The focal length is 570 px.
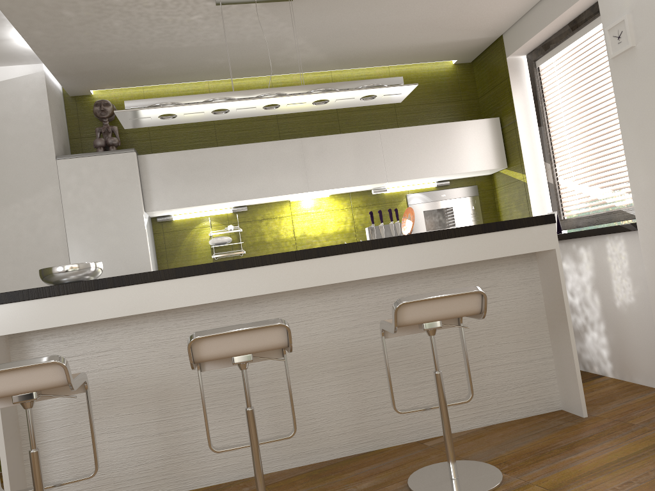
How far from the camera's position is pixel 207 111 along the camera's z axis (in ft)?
10.4

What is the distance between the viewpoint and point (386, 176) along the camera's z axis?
4.56 metres

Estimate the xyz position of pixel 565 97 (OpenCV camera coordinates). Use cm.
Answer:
(503, -312, 1197)

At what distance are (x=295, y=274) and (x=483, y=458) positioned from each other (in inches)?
50.3

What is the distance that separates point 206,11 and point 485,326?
8.22 ft

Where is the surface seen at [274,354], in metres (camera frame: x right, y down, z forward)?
(-0.24, 0.50, 2.60)

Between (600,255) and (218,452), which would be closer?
(218,452)

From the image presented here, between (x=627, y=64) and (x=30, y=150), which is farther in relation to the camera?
(x=30, y=150)

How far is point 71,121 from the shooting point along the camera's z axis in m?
4.46

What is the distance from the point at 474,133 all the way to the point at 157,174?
257 cm

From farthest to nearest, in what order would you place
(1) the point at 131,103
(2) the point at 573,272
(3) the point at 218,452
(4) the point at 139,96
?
1. (4) the point at 139,96
2. (2) the point at 573,272
3. (1) the point at 131,103
4. (3) the point at 218,452

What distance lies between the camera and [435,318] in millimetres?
2397

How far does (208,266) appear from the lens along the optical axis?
110 inches

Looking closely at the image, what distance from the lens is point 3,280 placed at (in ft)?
12.7

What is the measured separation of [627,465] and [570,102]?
8.85ft

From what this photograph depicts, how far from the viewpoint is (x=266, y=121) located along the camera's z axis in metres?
4.75

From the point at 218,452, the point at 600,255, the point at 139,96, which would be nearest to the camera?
the point at 218,452

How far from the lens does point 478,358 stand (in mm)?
3240

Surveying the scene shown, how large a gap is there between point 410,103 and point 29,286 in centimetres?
336

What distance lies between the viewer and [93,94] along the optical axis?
178 inches

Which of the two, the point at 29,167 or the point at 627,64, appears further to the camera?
the point at 29,167

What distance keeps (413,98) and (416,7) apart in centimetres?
122

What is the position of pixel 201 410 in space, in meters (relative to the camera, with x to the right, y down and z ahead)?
(-0.66, 0.86, 2.95)
